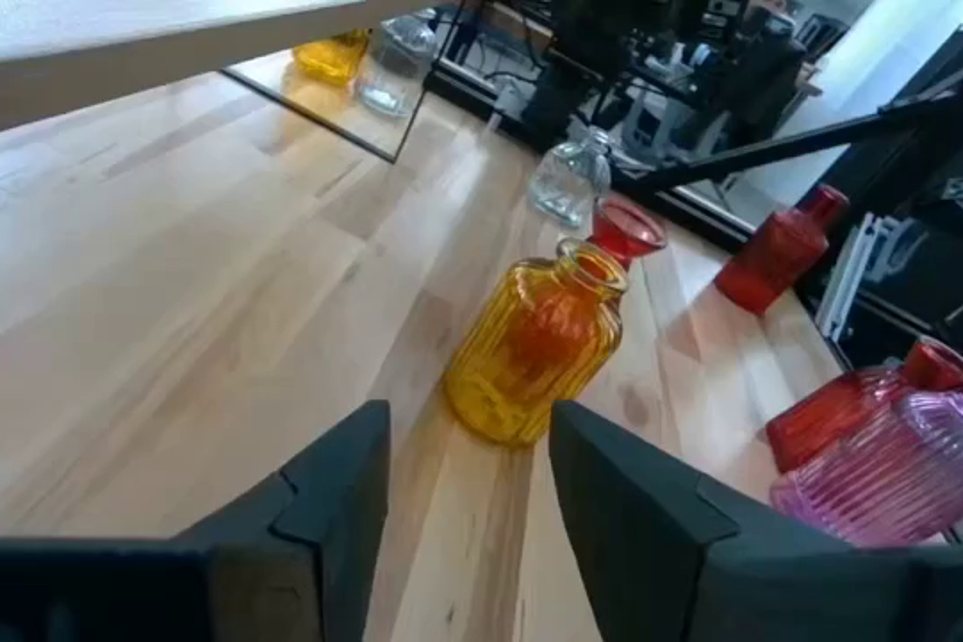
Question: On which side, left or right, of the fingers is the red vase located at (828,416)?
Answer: right

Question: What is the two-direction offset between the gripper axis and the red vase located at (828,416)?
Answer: 242 mm to the right, 122 mm down.

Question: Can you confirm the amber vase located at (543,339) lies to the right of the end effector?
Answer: yes

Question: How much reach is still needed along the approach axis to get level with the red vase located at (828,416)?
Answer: Roughly 224 mm.

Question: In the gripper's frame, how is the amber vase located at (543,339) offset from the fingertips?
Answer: 39 mm to the right, 35 mm down, 136 mm forward.

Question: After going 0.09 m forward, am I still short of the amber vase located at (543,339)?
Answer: yes

